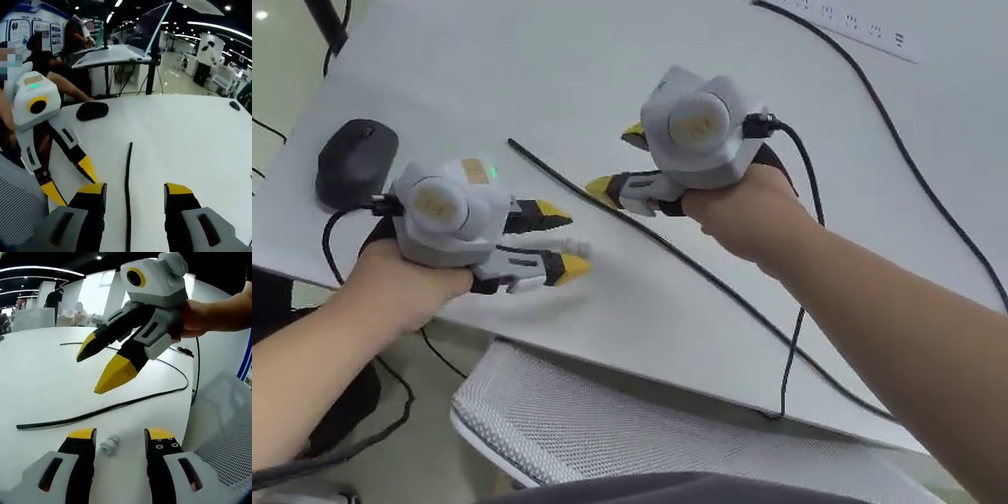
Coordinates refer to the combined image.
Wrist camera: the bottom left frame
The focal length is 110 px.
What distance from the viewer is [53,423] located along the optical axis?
139mm

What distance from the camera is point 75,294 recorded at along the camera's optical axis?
3.692 meters

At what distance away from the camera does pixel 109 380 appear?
121 millimetres

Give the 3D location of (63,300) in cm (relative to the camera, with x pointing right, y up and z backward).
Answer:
(-326.2, 416.8, -415.5)

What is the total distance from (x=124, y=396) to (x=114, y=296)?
12.390 ft

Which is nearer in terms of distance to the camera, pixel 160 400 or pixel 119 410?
pixel 119 410

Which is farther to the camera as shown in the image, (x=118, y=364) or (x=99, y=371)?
(x=99, y=371)

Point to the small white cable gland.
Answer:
(108, 443)

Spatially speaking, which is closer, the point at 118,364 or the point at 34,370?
the point at 118,364

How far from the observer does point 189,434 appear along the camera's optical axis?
0.715 feet

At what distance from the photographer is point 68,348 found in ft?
1.396

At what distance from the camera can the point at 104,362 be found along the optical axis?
398 mm

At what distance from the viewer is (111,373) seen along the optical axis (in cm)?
11.9

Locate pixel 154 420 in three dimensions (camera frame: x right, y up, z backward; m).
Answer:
(0.061, -0.089, -0.216)

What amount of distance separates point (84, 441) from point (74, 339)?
25.37 inches

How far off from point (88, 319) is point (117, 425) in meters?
3.611

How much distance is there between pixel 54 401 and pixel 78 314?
3.330 meters

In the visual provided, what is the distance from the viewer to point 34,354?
30.3 cm
